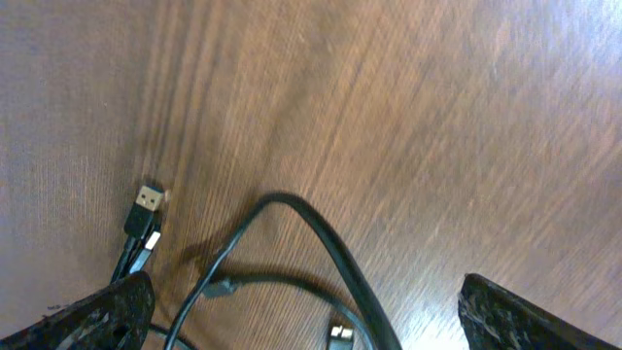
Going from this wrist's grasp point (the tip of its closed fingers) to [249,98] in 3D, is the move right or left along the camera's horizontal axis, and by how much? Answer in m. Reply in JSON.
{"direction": "left", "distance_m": 0.029}

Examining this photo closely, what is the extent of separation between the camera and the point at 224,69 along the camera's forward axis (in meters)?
0.157

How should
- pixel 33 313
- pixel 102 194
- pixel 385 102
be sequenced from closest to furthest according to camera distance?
pixel 385 102 < pixel 102 194 < pixel 33 313

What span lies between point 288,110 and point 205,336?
174 millimetres

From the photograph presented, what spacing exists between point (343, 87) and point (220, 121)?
0.068m

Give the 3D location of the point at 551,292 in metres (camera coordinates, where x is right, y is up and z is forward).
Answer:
(0.115, -0.056, 0.148)

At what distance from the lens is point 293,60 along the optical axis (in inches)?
5.78

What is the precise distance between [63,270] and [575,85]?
0.339m

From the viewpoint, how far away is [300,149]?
15.9 centimetres

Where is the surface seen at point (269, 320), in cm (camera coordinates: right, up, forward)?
(-2.5, -9.3, 20.1)

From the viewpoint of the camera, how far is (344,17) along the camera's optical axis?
0.135 m

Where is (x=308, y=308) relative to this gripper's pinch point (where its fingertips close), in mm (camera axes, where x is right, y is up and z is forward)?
(0, -46, 95)

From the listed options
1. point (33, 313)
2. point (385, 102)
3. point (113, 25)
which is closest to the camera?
point (385, 102)

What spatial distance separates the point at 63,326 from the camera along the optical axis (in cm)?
6.3

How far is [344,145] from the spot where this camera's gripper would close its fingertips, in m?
0.078

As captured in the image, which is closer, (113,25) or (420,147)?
(420,147)

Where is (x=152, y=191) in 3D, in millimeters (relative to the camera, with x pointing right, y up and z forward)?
(-96, -10, 193)

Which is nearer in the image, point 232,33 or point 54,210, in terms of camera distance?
point 232,33

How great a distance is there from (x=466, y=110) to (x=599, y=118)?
0.157 ft

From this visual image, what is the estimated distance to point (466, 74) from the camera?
130mm

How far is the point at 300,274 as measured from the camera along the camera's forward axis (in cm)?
18.3

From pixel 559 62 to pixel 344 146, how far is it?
0.297ft

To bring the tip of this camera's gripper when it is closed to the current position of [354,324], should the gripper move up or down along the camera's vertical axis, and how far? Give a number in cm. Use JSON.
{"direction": "down", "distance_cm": 5.3}

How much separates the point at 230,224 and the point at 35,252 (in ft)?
0.604

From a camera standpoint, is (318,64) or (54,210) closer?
(318,64)

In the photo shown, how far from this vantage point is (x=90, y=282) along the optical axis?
240 mm

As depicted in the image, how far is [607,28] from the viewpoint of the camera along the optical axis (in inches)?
4.47
